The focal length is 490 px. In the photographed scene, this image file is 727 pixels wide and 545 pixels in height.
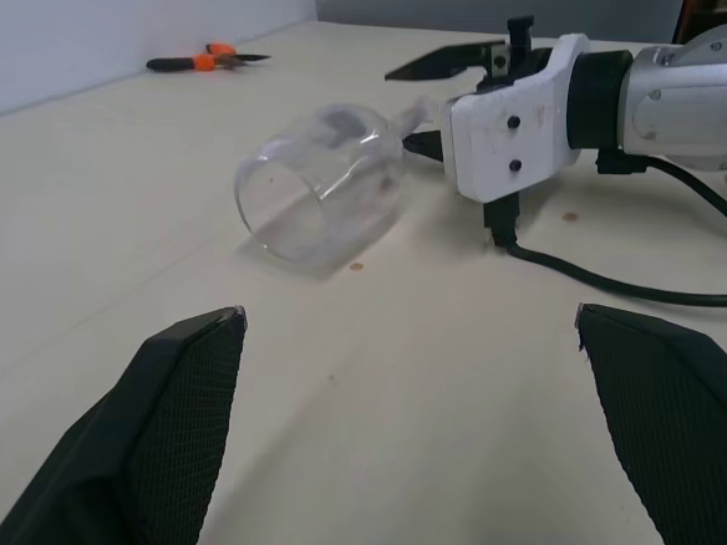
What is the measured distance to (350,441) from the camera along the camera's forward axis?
7.14 inches

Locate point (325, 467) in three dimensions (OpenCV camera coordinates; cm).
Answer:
(-1.3, 6.9, 17.3)

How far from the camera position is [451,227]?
294 millimetres

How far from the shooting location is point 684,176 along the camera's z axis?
0.26 meters

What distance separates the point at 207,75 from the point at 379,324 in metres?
0.52

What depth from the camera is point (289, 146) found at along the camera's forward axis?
9.74 inches

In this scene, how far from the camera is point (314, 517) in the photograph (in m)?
0.16

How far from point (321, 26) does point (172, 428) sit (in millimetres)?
851

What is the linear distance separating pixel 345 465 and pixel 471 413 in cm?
5.1

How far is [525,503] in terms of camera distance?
0.502ft

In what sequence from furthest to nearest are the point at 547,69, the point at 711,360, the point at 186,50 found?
the point at 186,50
the point at 547,69
the point at 711,360

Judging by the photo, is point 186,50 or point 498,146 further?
point 186,50

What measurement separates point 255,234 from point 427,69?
0.484 feet

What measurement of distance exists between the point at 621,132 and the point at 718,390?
8.16 inches

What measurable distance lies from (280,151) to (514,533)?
191mm

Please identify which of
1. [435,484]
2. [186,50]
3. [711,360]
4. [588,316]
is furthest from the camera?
[186,50]

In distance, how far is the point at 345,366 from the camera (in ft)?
0.69

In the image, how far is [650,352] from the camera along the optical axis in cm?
7.6

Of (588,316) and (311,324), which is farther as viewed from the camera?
(311,324)

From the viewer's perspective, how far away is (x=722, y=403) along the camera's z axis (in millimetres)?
62

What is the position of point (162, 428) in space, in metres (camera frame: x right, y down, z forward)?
(-0.027, 0.021, 0.065)

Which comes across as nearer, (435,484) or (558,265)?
(435,484)

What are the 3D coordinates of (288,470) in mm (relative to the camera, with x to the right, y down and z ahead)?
(-27, 71, 173)
